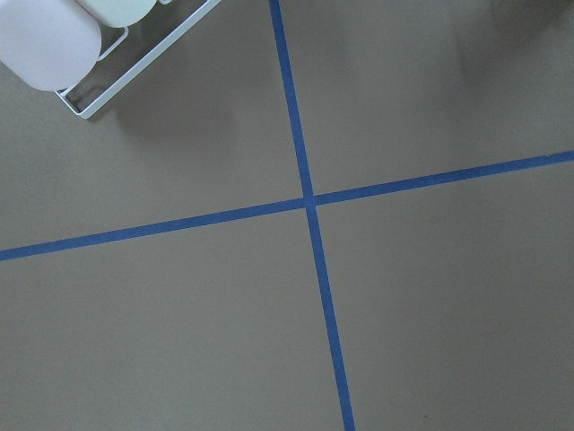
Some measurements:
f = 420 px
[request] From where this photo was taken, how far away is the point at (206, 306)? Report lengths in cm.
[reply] It's roughly 40.0 cm from the lens.
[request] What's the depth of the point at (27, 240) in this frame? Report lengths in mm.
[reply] Close to 408 mm.
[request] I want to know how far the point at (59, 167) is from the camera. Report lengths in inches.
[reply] The depth is 16.2 in.
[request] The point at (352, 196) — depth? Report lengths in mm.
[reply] The camera is 402 mm from the point at (352, 196).
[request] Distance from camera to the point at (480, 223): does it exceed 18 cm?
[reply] Yes.
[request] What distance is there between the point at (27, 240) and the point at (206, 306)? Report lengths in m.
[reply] ~0.189 m
